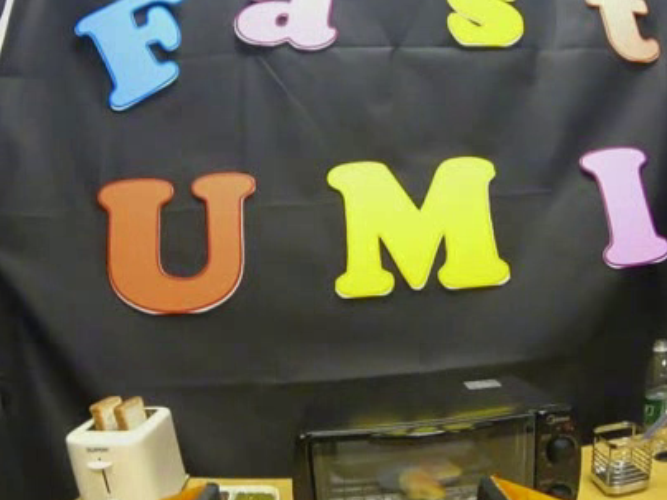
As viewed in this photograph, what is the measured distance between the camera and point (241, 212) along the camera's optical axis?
0.950 meters

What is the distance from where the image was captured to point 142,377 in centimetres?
88.3

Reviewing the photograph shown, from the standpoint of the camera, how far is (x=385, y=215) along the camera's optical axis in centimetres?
94.9

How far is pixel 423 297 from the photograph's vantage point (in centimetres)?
91.7

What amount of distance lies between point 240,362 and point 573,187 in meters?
0.734

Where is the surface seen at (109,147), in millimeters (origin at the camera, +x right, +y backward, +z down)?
(-440, -953, -228)

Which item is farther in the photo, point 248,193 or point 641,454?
point 248,193

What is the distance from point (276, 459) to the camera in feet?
2.808

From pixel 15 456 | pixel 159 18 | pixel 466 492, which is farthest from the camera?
pixel 159 18

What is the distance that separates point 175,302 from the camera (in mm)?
909

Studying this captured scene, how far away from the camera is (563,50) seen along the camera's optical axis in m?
1.015

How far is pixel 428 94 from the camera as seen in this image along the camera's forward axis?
0.999 m

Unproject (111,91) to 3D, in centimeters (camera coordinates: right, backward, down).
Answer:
(-45.9, -97.5, -37.0)

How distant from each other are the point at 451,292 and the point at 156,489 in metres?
0.610

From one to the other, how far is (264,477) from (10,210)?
2.373 feet

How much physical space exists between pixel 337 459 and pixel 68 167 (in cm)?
78.8

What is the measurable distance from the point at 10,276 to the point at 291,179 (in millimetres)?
565

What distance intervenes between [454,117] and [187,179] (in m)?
0.533

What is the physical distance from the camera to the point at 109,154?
0.951m

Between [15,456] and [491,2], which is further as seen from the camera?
[491,2]

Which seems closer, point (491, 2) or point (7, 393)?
point (7, 393)

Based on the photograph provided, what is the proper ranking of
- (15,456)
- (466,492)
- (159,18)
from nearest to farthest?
(466,492), (15,456), (159,18)

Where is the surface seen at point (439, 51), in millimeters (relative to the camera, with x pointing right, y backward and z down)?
(219, -1019, -473)
